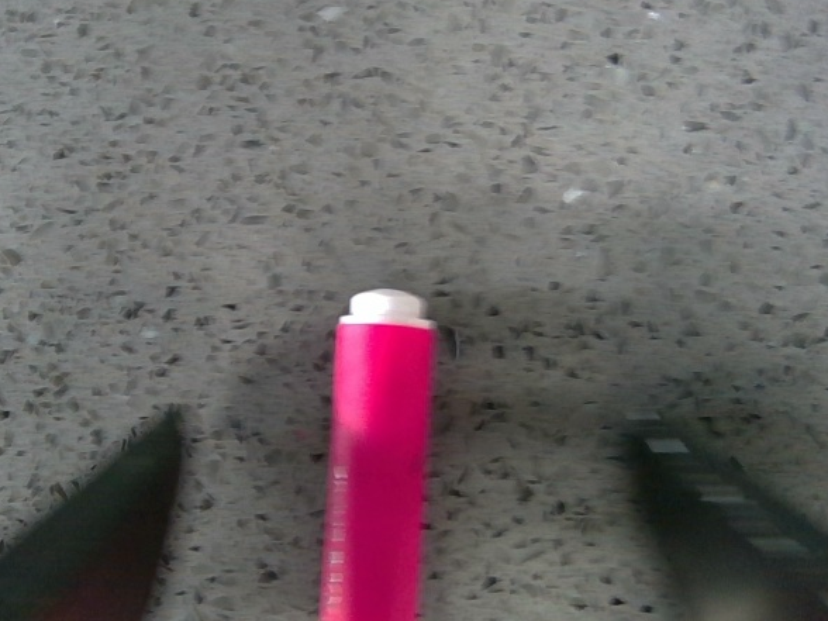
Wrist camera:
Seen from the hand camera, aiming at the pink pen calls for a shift up.
